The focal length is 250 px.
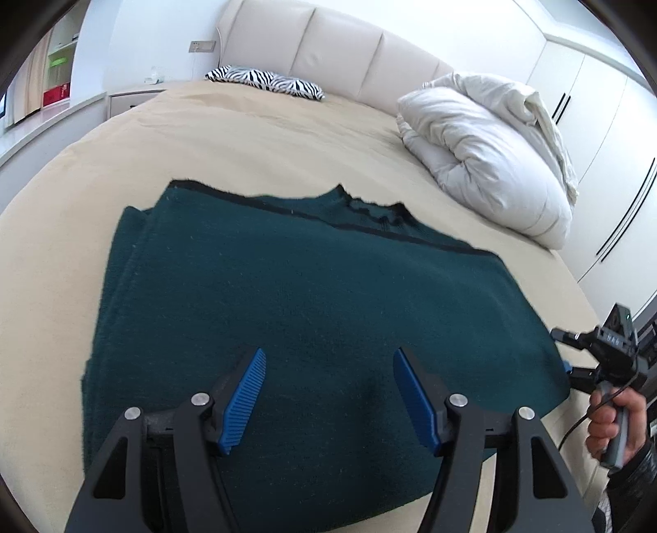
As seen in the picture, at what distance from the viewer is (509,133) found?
41.9 cm

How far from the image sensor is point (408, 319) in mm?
182

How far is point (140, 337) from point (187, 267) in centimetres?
5.8

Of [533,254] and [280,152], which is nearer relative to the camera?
[280,152]

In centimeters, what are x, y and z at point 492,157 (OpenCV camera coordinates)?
(36.0, -28.0, 41.8)

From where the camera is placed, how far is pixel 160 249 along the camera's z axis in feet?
0.48

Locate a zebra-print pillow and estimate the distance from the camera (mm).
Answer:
[267, 82], 891 mm

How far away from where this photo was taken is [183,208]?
0.587 ft

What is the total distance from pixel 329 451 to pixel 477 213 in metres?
0.60

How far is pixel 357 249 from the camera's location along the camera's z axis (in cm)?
21.6

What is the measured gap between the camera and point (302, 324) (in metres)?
0.15

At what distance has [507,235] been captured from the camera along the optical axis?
0.52 metres

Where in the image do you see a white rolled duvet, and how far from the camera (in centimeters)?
[489, 152], 42.1 centimeters

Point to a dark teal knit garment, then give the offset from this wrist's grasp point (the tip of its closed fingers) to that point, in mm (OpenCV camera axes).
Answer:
(312,304), offset (-10, -22, 30)

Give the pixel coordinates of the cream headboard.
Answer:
(329, 53)

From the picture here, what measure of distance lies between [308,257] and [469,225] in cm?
40.1

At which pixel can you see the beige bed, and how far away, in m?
[246,135], 0.365 m

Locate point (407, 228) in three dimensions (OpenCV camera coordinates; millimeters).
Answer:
(100, -70, 305)

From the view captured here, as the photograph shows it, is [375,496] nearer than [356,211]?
Yes

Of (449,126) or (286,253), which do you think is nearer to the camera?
(286,253)

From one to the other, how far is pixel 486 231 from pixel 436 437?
1.747 ft

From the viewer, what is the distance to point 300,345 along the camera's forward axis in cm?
14.0
